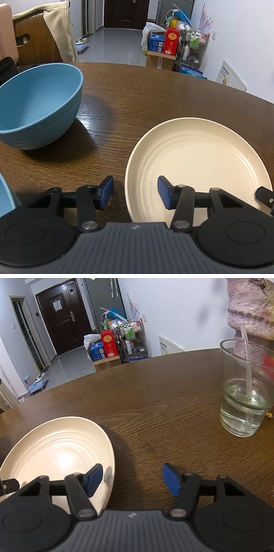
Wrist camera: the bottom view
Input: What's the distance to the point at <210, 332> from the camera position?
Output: 535 mm from the camera.
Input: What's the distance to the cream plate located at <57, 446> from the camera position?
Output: 196 mm from the camera.
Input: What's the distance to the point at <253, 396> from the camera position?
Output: 133 mm from the camera.
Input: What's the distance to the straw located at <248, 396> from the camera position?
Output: 137 mm from the camera.
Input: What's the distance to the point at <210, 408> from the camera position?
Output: 222 mm from the camera.
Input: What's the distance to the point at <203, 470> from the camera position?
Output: 153 mm from the camera.
